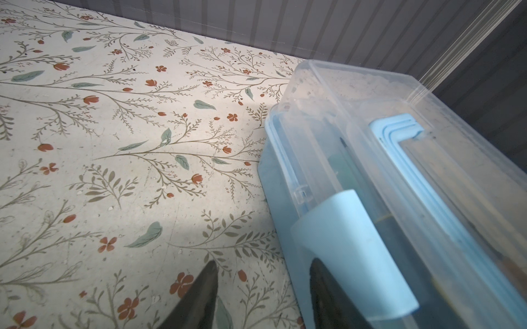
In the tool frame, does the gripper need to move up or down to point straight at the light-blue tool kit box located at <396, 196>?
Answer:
up
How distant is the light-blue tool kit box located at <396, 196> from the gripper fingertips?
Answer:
around 0.08 metres
